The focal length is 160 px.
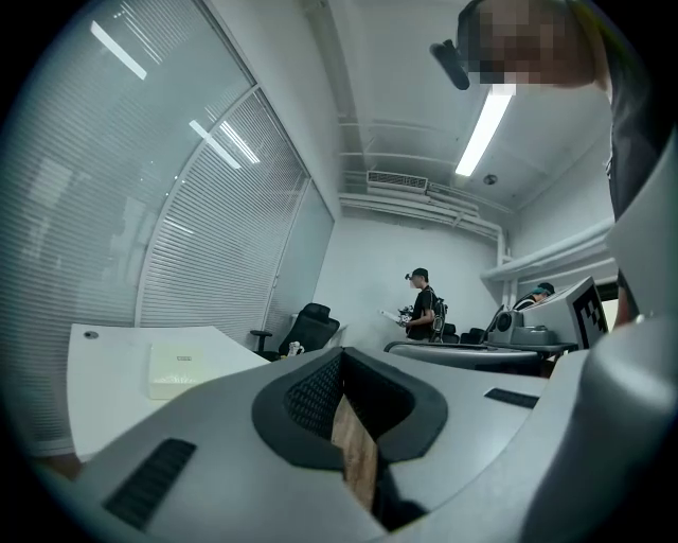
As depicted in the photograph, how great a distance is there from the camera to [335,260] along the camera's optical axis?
2552 mm

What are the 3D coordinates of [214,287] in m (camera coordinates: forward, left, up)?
(0.883, 0.828, -0.121)

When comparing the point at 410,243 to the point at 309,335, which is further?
the point at 410,243

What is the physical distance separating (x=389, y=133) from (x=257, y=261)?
2.307m

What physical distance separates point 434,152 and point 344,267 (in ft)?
7.210

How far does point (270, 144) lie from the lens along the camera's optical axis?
1.003m

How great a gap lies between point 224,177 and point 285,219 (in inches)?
28.18

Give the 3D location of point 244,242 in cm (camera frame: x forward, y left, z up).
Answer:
(105.8, 70.9, 19.9)

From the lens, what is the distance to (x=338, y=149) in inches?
79.88

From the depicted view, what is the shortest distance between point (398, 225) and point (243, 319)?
2582 millimetres

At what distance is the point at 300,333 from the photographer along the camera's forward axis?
1.543m

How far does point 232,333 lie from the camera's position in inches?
42.32

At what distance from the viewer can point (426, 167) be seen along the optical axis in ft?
6.784

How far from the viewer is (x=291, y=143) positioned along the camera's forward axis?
1197mm

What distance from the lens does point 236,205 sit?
3.008 ft

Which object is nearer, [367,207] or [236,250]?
[236,250]

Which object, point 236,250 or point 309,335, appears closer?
point 236,250
